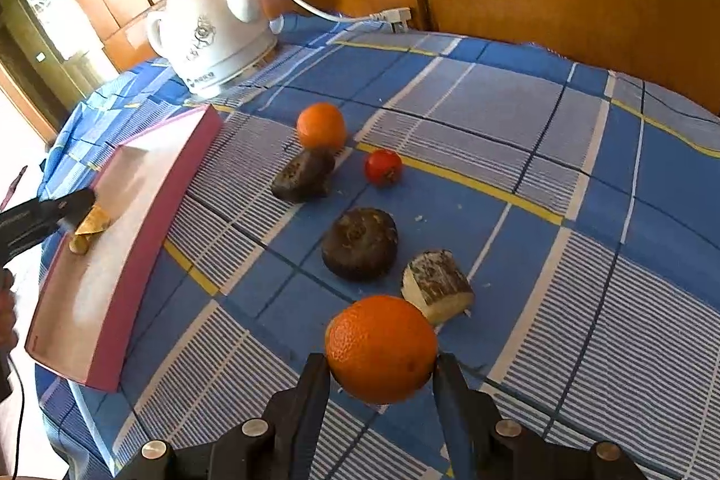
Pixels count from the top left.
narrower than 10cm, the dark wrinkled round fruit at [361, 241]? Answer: Yes
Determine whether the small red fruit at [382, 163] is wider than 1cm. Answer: Yes
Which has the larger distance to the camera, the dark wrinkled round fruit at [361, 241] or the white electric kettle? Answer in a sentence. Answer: Of the dark wrinkled round fruit at [361, 241] and the white electric kettle, the one with the larger depth is the white electric kettle.
